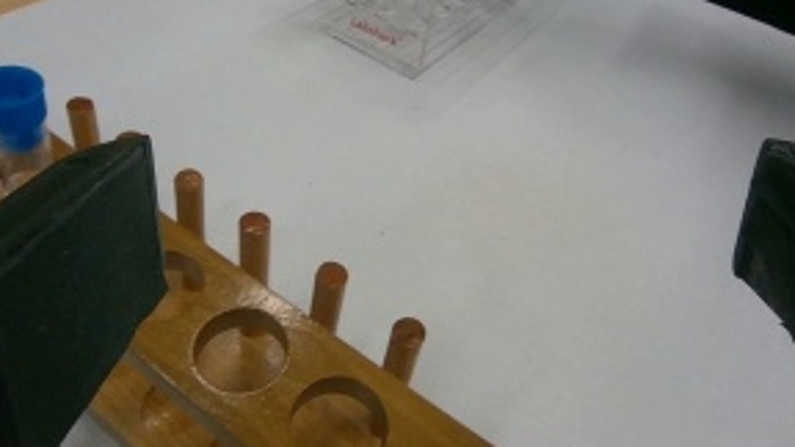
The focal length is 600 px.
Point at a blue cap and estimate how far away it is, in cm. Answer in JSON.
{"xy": [6, 86], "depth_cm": 15.5}
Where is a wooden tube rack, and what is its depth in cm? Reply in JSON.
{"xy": [288, 415], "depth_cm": 13.7}
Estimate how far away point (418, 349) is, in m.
0.17
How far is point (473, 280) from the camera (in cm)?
28.0
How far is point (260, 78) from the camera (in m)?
0.37
